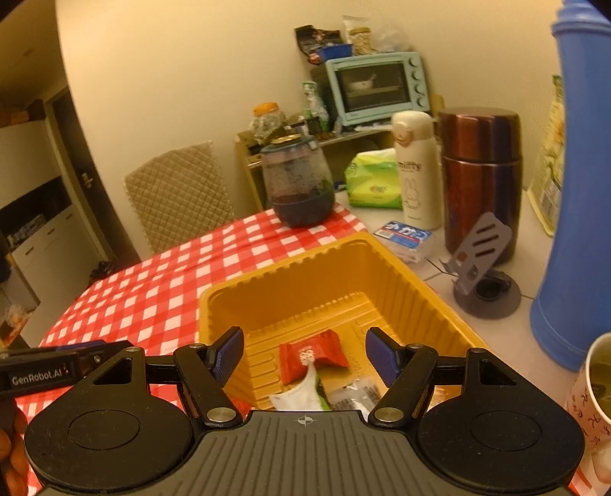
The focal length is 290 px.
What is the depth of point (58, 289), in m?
1.83
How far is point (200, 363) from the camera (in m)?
0.08
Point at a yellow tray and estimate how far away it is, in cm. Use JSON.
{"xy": [346, 286], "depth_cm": 34.7}
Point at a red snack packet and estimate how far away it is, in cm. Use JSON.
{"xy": [321, 348], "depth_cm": 26.2}
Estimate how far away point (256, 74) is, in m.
1.13
